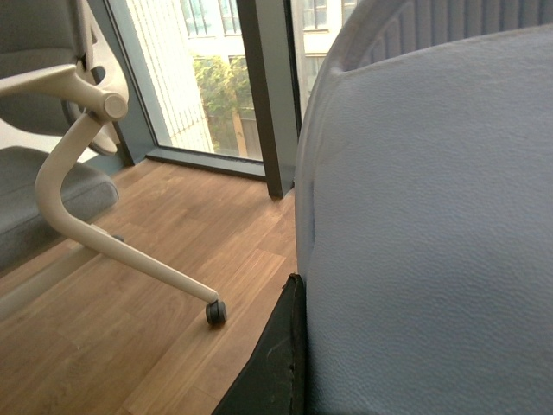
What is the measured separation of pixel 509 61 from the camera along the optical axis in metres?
0.07

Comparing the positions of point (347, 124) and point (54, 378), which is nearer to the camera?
point (347, 124)

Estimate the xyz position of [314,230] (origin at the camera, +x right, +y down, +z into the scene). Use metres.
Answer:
(0.009, 0.004, 0.080)

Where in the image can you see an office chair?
(79, 165)

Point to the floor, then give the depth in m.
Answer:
[174,347], 0.755 m

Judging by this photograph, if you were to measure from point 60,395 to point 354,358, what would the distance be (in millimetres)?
862

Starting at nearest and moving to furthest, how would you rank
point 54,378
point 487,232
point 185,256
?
point 487,232
point 54,378
point 185,256

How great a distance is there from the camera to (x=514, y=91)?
0.06 meters

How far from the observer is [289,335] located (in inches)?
2.45

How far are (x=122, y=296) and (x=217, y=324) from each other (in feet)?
0.99

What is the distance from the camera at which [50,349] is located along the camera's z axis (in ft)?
2.63

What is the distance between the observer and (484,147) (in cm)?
6.2

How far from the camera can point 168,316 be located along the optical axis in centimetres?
82.9

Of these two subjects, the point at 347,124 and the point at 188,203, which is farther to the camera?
the point at 188,203

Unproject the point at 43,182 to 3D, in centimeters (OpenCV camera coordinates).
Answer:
(-32.9, -4.1, 48.4)

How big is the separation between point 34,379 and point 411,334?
3.092 feet

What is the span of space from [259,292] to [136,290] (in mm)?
344

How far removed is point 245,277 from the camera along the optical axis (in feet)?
2.93

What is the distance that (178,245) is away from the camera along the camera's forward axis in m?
1.05
